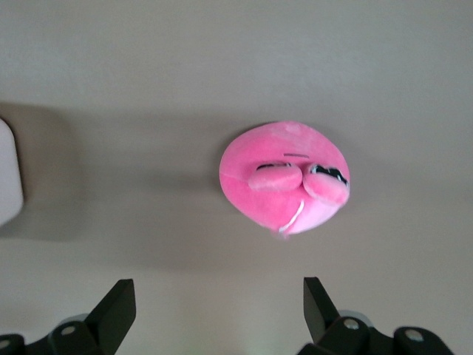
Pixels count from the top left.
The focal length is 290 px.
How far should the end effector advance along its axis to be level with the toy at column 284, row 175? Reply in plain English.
Ignoring sideways offset, the toy at column 284, row 175 is ahead of the fingertips along the gripper's axis by 16.6 cm.
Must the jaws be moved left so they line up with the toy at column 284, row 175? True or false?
false
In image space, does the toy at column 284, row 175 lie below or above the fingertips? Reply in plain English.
The toy at column 284, row 175 appears above the fingertips in the picture.
